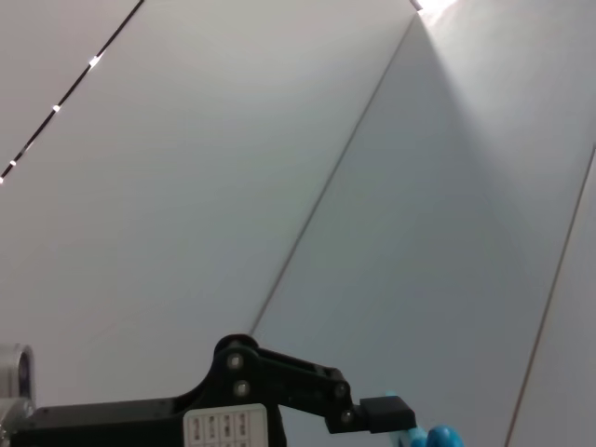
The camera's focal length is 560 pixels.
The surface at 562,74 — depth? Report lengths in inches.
The surface at 562,74 appears at a camera distance of 26.9 inches.
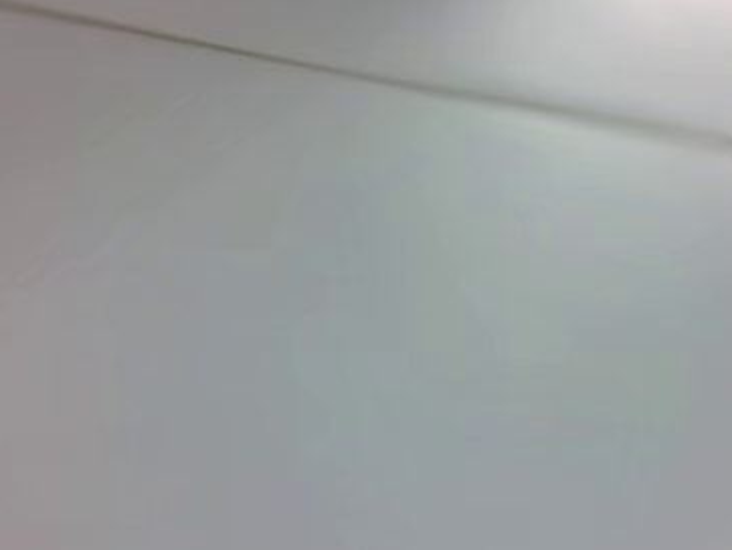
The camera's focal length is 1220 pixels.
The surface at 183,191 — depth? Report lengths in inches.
The surface at 183,191 appears at a camera distance of 19.2 inches.
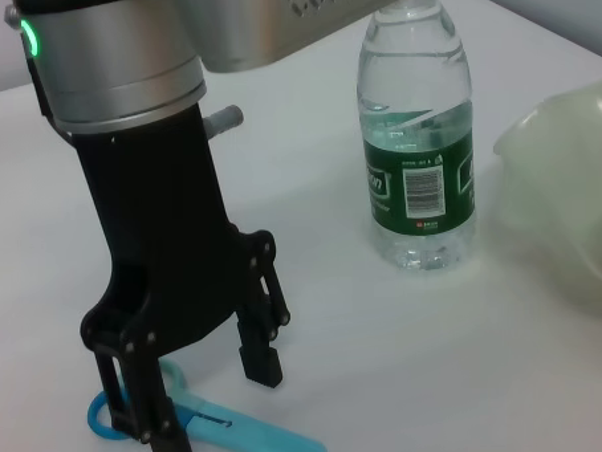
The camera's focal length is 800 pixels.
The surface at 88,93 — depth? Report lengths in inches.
The surface at 88,93 appears at a camera distance of 10.6 inches.
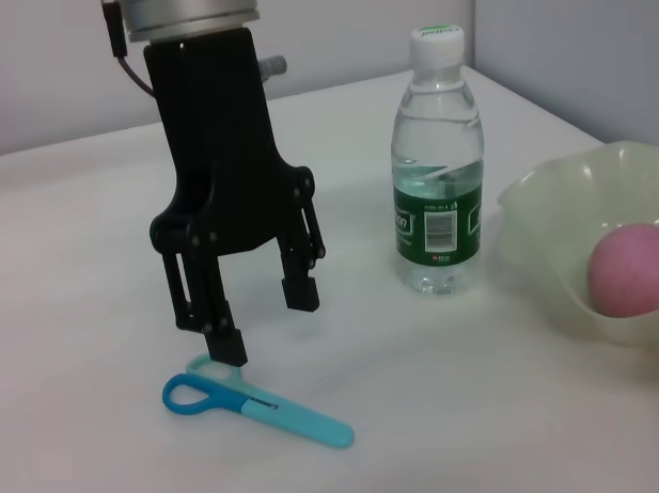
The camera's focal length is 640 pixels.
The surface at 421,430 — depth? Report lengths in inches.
The surface at 421,430 appears at a camera distance of 14.2 inches.
